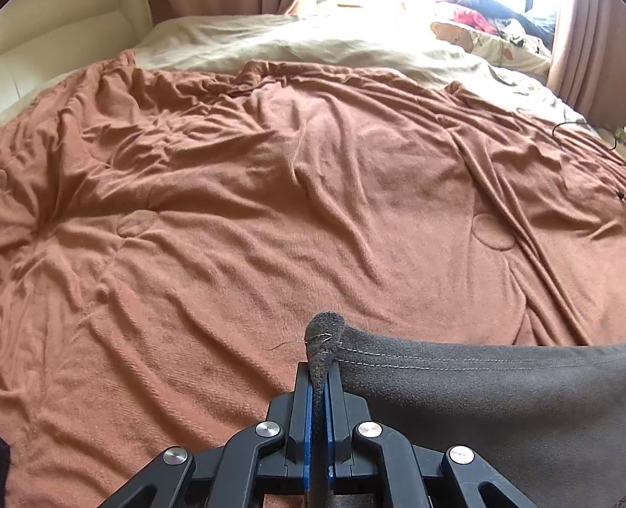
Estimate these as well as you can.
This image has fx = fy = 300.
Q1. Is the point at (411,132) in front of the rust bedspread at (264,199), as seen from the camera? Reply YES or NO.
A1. NO

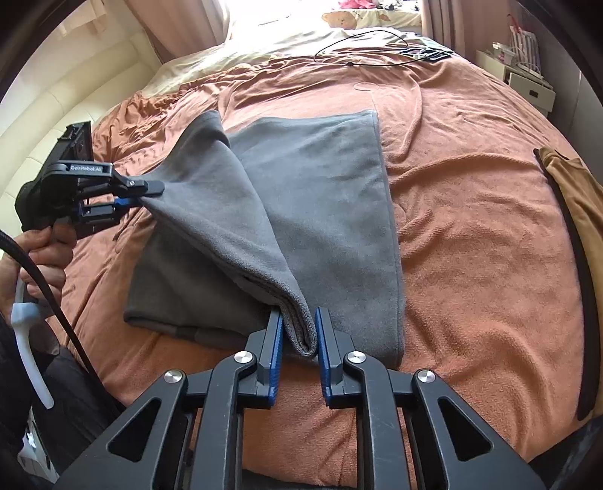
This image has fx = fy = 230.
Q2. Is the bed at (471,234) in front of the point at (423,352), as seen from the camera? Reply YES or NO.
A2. NO

